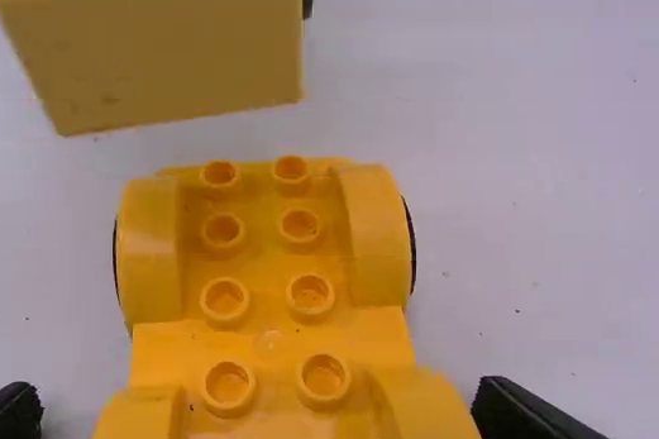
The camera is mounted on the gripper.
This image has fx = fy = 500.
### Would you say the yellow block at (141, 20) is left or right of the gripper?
left

